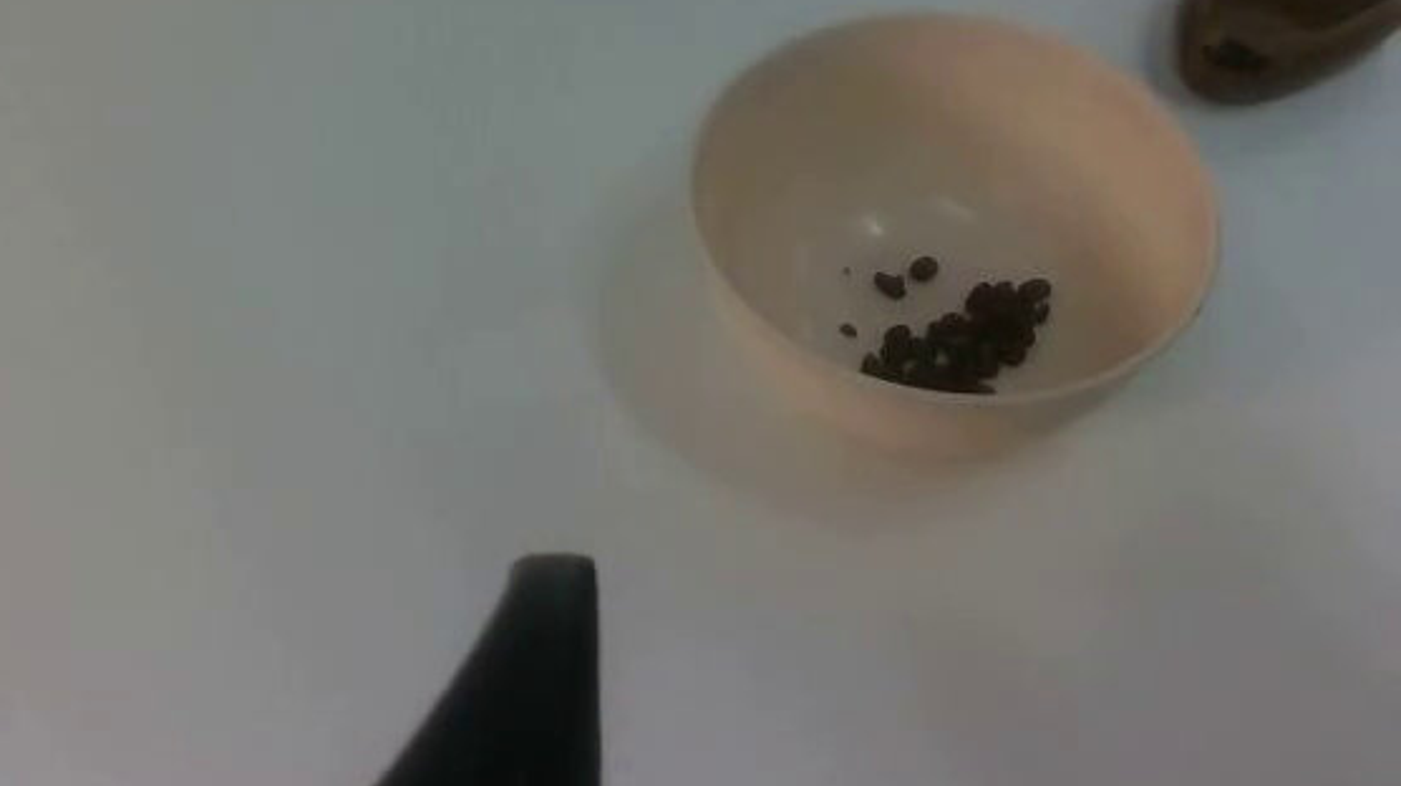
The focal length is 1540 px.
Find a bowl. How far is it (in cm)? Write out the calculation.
Pixel: (978, 144)
Opposite edges: (739, 342), (1154, 98)
Size in the image = √((1154 − 739)² + (342 − 98)²) = 481 px
Real size ≈ 14.2 cm
Depth = focal length × real size / size in the image = 1540 × 14.2 / 481 = 45.5 cm
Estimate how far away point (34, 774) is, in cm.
39.7
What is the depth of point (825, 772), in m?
0.39
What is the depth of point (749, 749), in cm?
39.8
